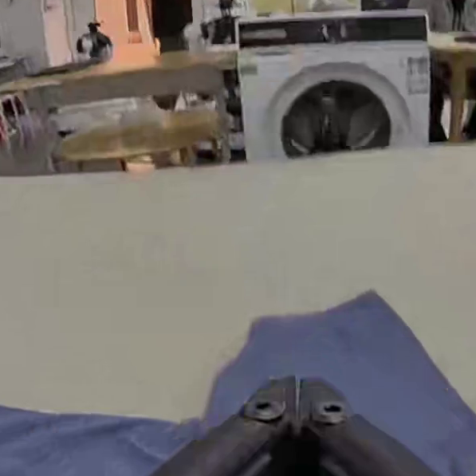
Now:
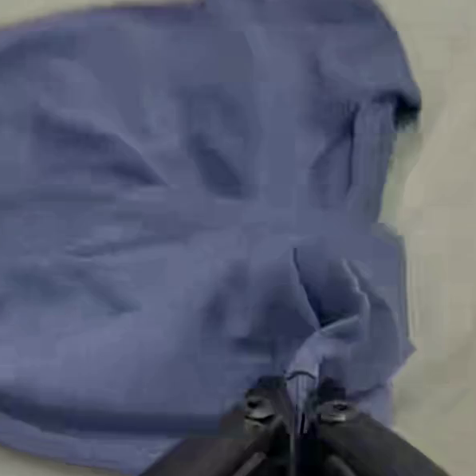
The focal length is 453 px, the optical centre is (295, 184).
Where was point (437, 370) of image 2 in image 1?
out of view
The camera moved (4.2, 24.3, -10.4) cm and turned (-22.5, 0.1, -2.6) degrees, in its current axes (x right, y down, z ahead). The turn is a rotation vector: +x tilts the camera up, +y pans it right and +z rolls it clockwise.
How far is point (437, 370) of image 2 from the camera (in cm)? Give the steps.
Match in image 1: out of view, so can't triangulate
Estimated depth: about 18.4 cm
